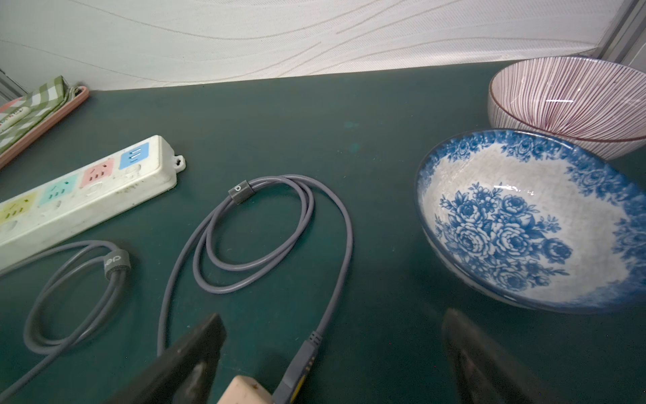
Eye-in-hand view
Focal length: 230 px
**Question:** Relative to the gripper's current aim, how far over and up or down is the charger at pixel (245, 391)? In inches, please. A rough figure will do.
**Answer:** You'd go 2 in left and 2 in down.

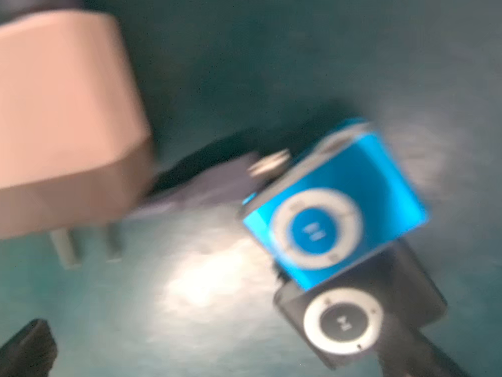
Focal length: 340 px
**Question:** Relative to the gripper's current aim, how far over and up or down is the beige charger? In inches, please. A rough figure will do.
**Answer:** You'd go 2 in left and 2 in up.

